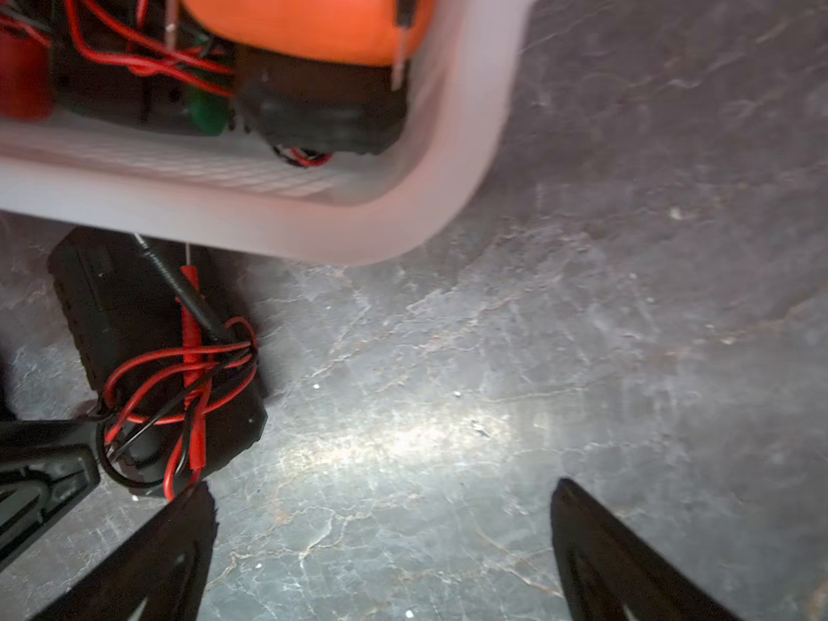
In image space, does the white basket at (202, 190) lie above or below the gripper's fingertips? above
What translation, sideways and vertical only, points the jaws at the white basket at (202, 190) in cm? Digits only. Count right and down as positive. -4.9, -7.1
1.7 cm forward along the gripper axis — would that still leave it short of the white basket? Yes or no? yes
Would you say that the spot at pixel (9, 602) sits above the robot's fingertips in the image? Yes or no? no
